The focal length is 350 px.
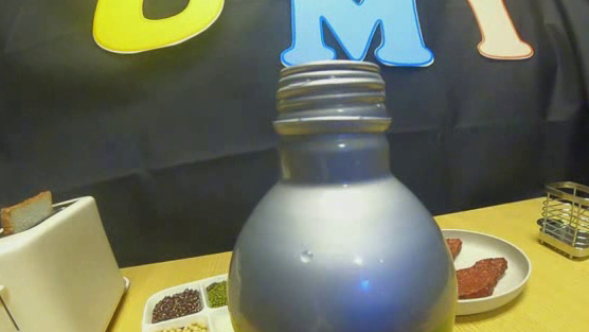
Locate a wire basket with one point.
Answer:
(574, 219)

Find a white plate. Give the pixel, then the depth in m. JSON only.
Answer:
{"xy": [502, 269], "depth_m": 0.332}

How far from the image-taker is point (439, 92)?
0.71 meters

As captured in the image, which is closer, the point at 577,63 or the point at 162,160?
the point at 162,160

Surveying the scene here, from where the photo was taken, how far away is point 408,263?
2.83 inches

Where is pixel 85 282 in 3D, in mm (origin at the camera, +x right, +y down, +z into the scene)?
(-240, 128, 316)

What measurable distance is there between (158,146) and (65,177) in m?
0.20

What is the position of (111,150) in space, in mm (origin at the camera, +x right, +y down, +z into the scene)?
(-337, -52, 582)

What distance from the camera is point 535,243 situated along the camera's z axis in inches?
16.47

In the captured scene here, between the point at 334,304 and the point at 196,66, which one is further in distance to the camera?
the point at 196,66

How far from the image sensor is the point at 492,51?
74.5 cm

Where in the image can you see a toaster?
[43, 285]

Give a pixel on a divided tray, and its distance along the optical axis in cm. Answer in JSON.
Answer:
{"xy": [186, 322], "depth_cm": 31.5}

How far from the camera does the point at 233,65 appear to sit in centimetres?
62.9

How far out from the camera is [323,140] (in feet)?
0.27

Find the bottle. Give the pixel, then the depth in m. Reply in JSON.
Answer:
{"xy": [343, 312], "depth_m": 0.066}

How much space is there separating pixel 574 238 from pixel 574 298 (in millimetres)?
135

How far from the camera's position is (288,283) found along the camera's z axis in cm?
7.1

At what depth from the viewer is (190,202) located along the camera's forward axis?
607 millimetres

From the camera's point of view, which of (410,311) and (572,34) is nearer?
(410,311)

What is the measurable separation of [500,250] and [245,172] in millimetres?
446

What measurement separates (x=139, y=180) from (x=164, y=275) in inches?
8.26
